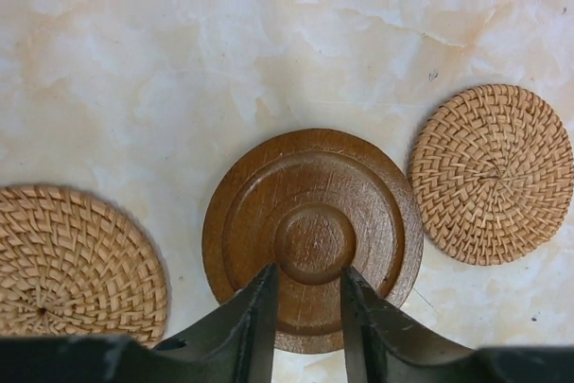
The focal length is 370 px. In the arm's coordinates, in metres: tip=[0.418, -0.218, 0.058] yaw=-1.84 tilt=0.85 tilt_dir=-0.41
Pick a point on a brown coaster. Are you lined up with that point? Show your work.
Brown coaster: at (314, 202)
Going straight down, the gripper lands at: (300, 264)
Error right in the image ≈ 0.006 m
Error up in the image ≈ 0.031 m
Image right, in the arm's axes = (cos(yaw), sin(yaw)) = (cos(-1.84), sin(-1.84)) = (-0.266, -0.964)
Image up, in the arm's axes = (-sin(yaw), cos(yaw)) = (0.964, -0.266)
Move = error right · image right + error up · image up = 0.006 · (-0.266, -0.964) + 0.031 · (0.964, -0.266) = (0.028, -0.014) m
Goal = tip + move = (0.418, -0.218) + (0.028, -0.014) = (0.446, -0.232) m
Length of the move = √(0.028² + (-0.014)²) = 0.031 m
Lined up (within 0.02 m)? 0.031 ≥ 0.02, so no
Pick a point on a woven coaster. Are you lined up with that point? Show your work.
Woven coaster: at (493, 165)
Going straight down, the gripper lands at: (300, 264)
Error right in the image ≈ 0.104 m
Error up in the image ≈ 0.051 m
Image right, in the arm's axes = (cos(yaw), sin(yaw)) = (cos(-1.84), sin(-1.84)) = (-0.266, -0.964)
Image up, in the arm's axes = (-sin(yaw), cos(yaw)) = (0.964, -0.266)
Move = error right · image right + error up · image up = 0.104 · (-0.266, -0.964) + 0.051 · (0.964, -0.266) = (0.021, -0.114) m
Goal = tip + move = (0.418, -0.218) + (0.021, -0.114) = (0.439, -0.332) m
Length of the move = √(0.021² + (-0.114)²) = 0.116 m
Lined up (within 0.02 m)? 0.116 ≥ 0.02, so no
